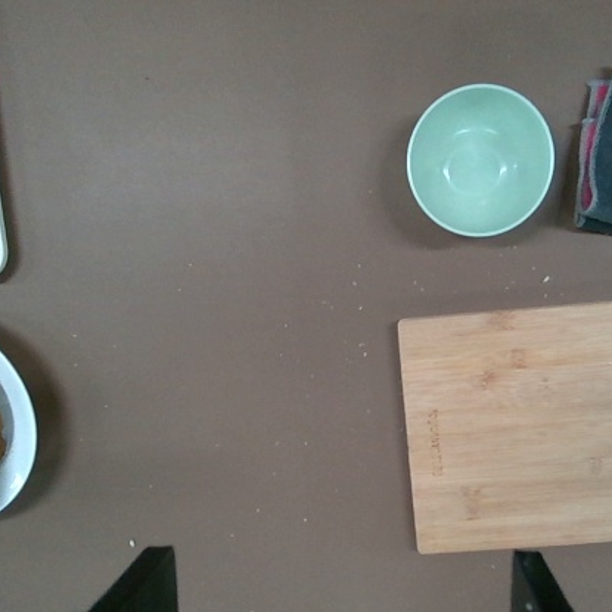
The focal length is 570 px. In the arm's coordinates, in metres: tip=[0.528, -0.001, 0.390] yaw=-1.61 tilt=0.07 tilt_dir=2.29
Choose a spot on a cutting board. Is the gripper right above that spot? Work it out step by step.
Cutting board: at (528, 438)
Where the gripper would land: (392, 351)
Error right in the image ≈ 0.130 m
Error up in the image ≈ -0.083 m
Image right, in the arm's axes = (cos(yaw), sin(yaw)) = (cos(-1.61), sin(-1.61)) = (-0.039, -0.999)
Image up, in the arm's axes = (-sin(yaw), cos(yaw)) = (0.999, -0.039)
Move = error right × image right + error up × image up = 0.130 × (-0.039, -0.999) + (-0.083) × (0.999, -0.039) = (-0.088, -0.127) m
Target = tip + move = (0.528, -0.001) + (-0.088, -0.127) = (0.440, -0.128) m
Length of the move = √((-0.088)² + (-0.127)²) = 0.155 m
Lined up (within 0.02 m)? 0.155 ≥ 0.02, so no
